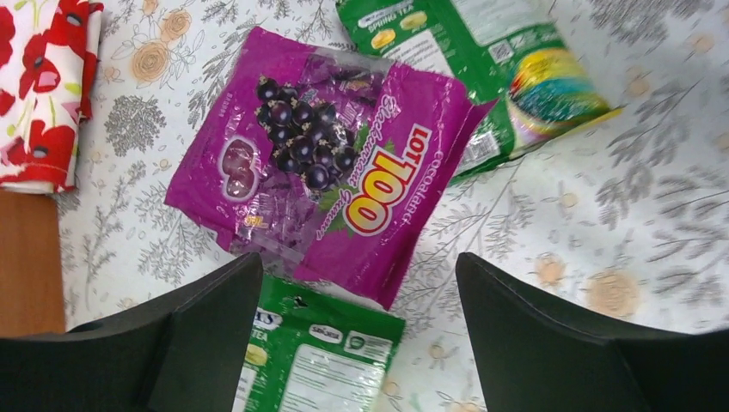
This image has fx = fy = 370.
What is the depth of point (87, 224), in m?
0.315
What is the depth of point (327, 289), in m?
0.265
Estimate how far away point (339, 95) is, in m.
0.223
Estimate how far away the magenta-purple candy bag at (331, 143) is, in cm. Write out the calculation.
Physical size ≈ 13.4 cm
Edges: (274, 256), (375, 59)
Size in pixels = √((375 − 274)² + (256 − 59)²) = 221 px
Distance from the camera = focal length × physical size / size in pixels = 370 × 13.4 / 221 = 22.4 cm
